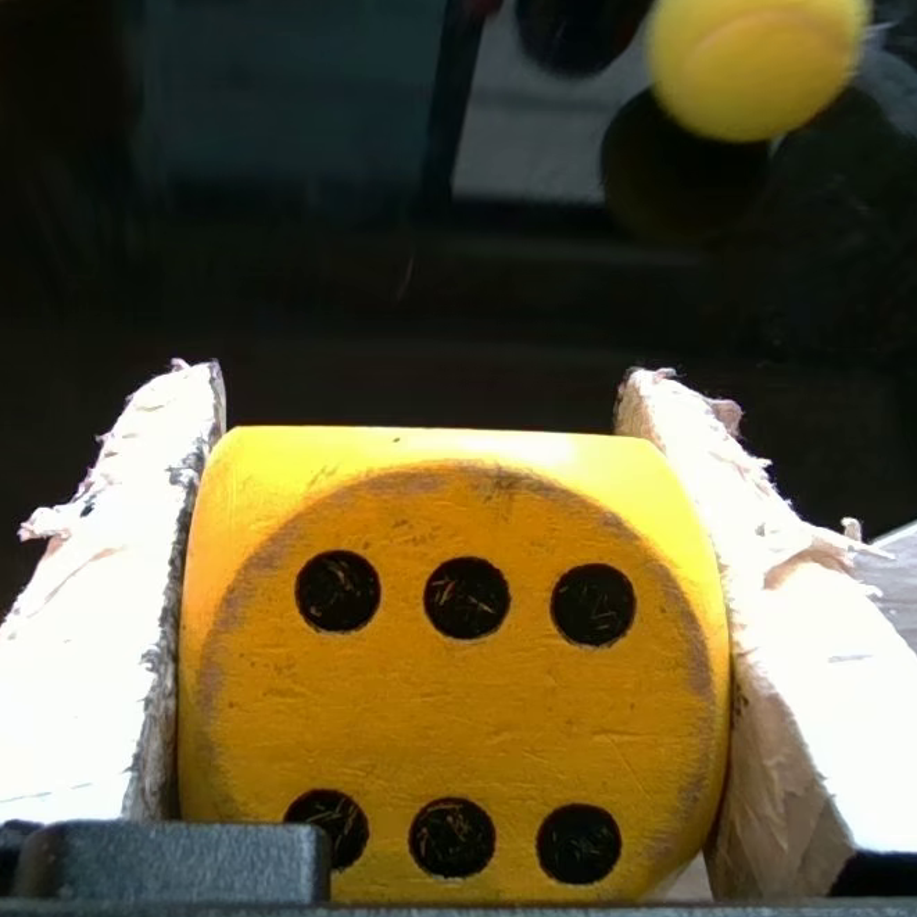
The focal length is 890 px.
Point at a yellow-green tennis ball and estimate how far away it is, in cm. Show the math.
Pixel: (760, 11)
Edges: (647, 45), (862, 45)
Span in pixels = 862 - 647 = 215 px
Real span ≈ 6.7 cm
Depth = focal length × real span / span in pixels = 890 × 6.7 / 215 = 27.7 cm
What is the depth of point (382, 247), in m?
0.308
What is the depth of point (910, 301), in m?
0.306
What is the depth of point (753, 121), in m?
0.302
